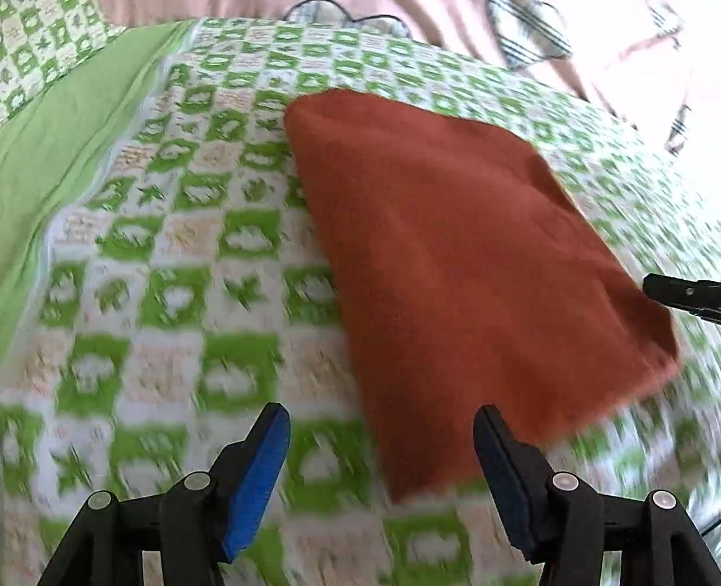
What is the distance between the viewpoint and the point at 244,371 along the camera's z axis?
0.168 metres

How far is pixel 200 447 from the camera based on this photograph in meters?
0.139

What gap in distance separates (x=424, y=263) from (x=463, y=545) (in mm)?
148

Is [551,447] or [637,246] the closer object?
[551,447]

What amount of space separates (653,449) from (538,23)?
0.664 m

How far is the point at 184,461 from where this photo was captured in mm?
133

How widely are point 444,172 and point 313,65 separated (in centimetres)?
25.8

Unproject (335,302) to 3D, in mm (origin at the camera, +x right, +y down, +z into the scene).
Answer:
(-14, 6, 207)

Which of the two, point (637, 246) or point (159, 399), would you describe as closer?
point (159, 399)

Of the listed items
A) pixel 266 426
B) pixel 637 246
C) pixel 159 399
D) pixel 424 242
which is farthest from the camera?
pixel 637 246

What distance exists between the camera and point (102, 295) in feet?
0.561

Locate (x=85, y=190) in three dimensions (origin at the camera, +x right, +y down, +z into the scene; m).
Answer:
(-0.216, -0.083, 0.215)

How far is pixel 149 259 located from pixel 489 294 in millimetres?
205

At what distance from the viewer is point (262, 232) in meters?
0.230

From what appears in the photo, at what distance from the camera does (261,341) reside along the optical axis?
18.1 centimetres

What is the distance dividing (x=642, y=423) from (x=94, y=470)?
340 millimetres

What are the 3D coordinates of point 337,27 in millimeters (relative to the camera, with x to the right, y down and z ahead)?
(-40, -405, 445)

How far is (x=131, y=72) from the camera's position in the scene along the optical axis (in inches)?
12.79

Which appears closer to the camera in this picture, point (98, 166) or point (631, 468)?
point (631, 468)

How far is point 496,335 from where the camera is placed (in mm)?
183

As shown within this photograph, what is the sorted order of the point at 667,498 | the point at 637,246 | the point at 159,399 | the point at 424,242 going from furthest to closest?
the point at 637,246 > the point at 424,242 > the point at 159,399 > the point at 667,498

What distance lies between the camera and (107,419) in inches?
5.27

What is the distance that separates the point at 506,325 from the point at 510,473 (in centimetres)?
12.5
